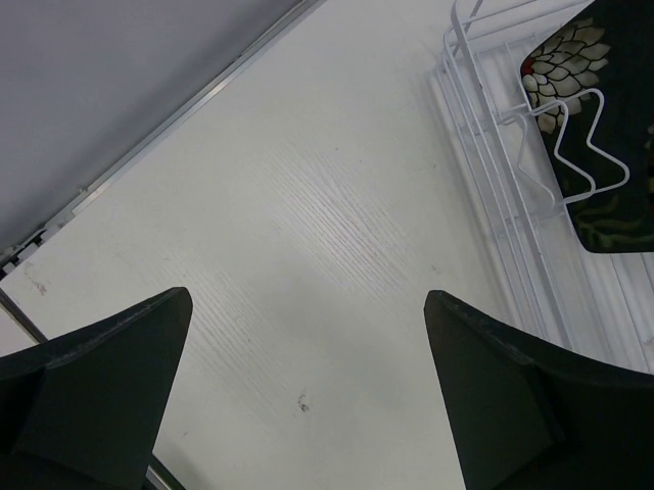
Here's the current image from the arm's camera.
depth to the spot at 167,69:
36.8 centimetres.
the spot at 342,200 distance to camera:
39.2 centimetres.
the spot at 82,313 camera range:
38.2 centimetres.
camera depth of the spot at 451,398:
12.2 centimetres.
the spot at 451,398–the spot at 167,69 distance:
37.4 centimetres.
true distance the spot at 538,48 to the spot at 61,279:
48.9 centimetres.
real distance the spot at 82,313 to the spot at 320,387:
24.1 centimetres.
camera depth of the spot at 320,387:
39.0 centimetres.
